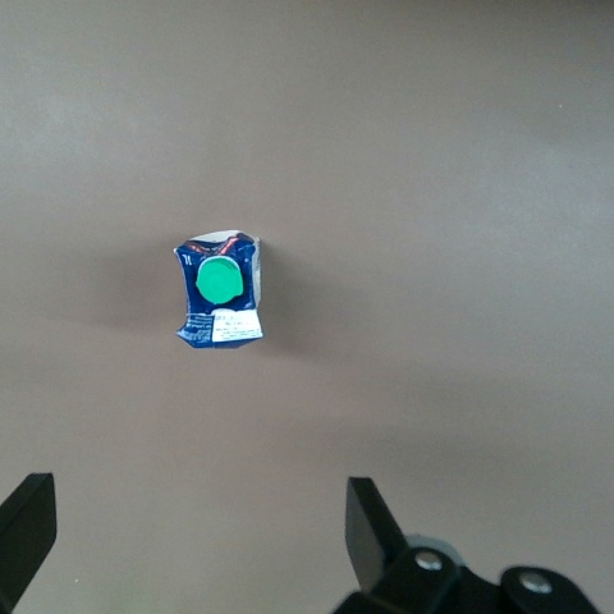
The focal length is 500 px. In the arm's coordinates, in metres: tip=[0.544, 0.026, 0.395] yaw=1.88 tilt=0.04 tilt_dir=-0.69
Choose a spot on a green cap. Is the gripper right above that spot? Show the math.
Green cap: pixel (219, 282)
Where the gripper would land: (231, 350)
Error right in the image ~ -0.008 m
Error up in the image ~ 0.052 m
Image right, in the arm's axes = (cos(yaw), sin(yaw)) = (cos(1.88), sin(1.88)) = (-0.304, 0.953)
Image up, in the arm's axes = (-sin(yaw), cos(yaw)) = (-0.953, -0.304)
Move = error right * image right + error up * image up = -0.008 * (-0.304, 0.953) + 0.052 * (-0.953, -0.304) = (-0.047, -0.023) m
New position = tip + move = (0.544, 0.026) + (-0.047, -0.023) = (0.497, 0.003) m
Length of the move = sqrt((-0.047)**2 + (-0.023)**2) = 0.052 m
Lined up (within 0.02 m)? 0.052 >= 0.02, so no
